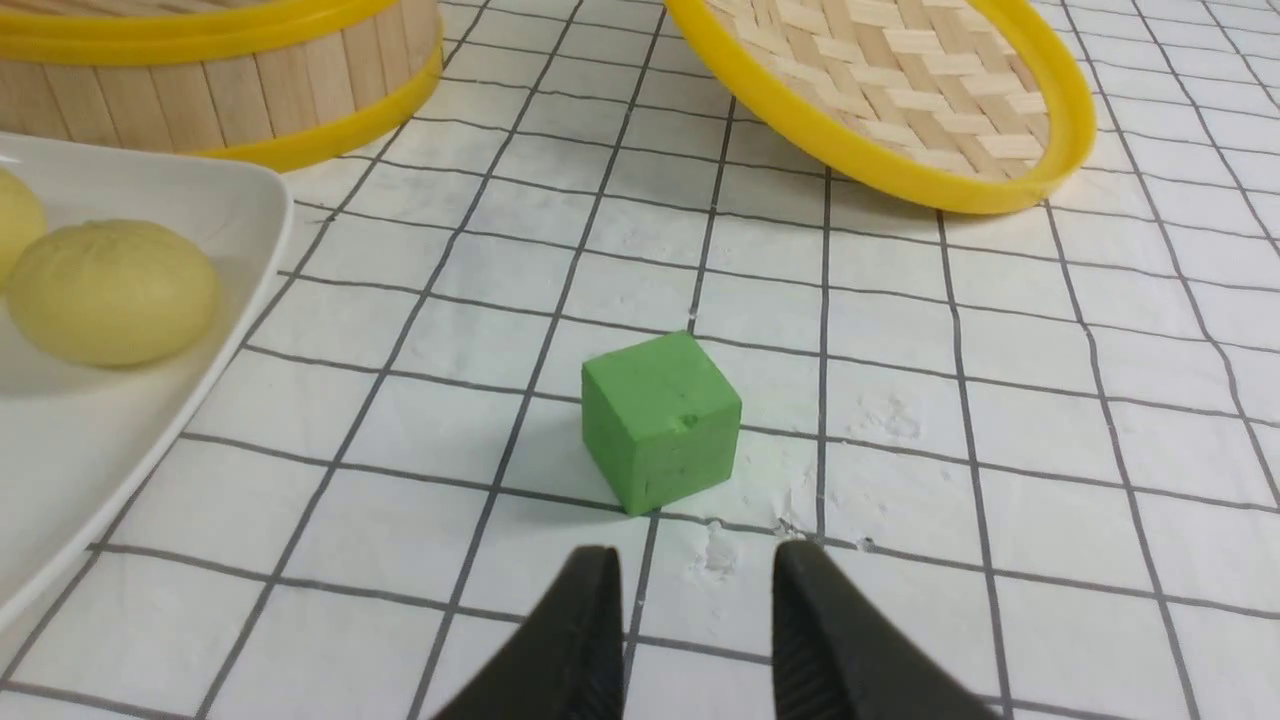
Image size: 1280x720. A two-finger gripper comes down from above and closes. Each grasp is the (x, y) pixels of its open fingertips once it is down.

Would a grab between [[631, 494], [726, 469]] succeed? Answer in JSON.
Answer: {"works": false, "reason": "too_narrow"}

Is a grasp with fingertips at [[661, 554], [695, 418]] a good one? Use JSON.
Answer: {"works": false, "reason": "finger_hits_object"}

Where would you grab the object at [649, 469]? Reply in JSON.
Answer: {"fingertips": [[524, 434], [778, 424]]}

